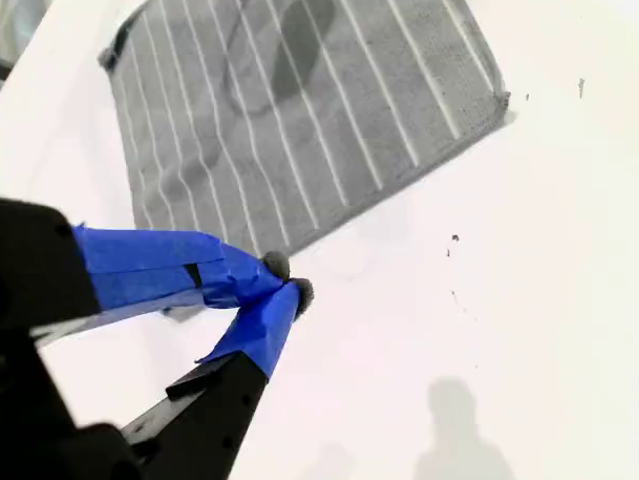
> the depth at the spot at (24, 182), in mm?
It's roughly 581 millimeters from the lens.
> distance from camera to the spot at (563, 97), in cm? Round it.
Roughly 22 centimeters from the viewpoint.
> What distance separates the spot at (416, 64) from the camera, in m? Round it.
Roughly 0.27 meters.
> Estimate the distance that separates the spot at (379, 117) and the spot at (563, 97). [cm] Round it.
About 10 centimeters.
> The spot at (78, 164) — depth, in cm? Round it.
I'd estimate 50 centimeters.
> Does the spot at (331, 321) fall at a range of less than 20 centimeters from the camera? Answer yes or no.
No.
